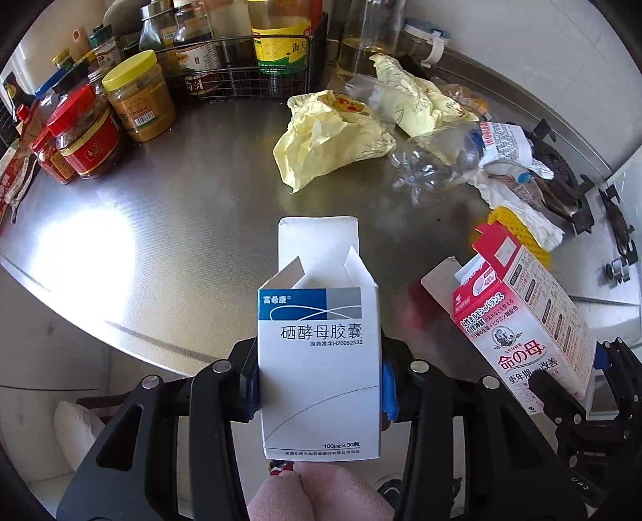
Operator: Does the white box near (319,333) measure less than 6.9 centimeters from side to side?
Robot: yes
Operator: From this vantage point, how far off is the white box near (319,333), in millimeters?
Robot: 82 millimeters, roughly.
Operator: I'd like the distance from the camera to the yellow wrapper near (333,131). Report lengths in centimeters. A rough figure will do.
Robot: Looks like 17 centimeters.
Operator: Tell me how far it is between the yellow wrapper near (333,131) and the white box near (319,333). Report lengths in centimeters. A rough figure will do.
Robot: It comes to 15 centimeters.
